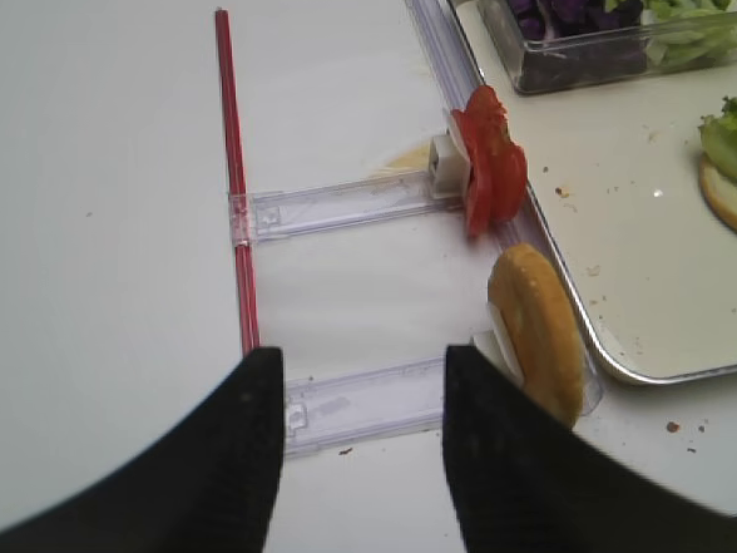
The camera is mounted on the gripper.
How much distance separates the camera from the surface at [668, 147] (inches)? About 16.4 in.
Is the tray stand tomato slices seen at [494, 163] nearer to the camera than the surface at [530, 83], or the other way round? Pretty sure it's the tray stand tomato slices seen at [494, 163].
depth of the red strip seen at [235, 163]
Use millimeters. Close to 412 mm.
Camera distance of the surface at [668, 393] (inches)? The camera is 13.1 in from the surface at [668, 393].
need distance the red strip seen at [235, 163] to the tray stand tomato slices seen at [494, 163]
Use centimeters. 17.7 cm or so.
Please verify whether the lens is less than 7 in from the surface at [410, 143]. no
